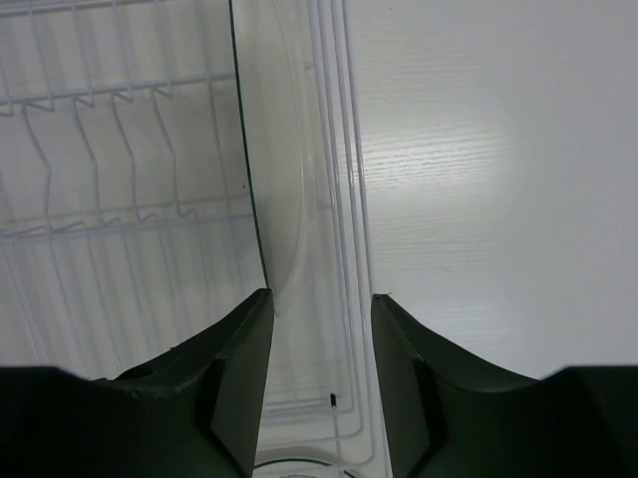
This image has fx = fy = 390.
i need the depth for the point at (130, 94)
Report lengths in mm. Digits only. 316
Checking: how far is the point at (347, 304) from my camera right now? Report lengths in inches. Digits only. 14.2
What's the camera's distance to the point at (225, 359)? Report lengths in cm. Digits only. 8.1
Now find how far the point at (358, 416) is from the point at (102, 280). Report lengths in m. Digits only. 0.273
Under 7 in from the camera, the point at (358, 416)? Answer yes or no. No
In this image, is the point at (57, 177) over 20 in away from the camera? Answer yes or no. No
